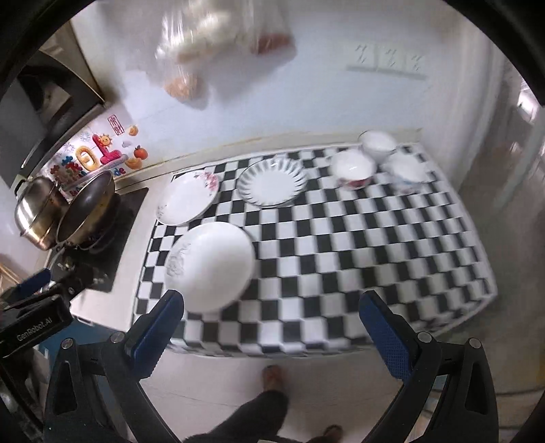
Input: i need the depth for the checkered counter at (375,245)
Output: 398 millimetres
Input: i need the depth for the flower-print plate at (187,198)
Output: 569 millimetres
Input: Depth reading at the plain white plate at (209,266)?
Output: 436 millimetres
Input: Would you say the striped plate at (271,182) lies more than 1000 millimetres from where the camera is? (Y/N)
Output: N
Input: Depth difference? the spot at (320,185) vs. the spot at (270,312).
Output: 147 millimetres
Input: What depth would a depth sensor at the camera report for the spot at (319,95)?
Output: 474 millimetres
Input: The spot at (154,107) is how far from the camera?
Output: 472 millimetres
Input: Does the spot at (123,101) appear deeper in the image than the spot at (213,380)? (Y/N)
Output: N
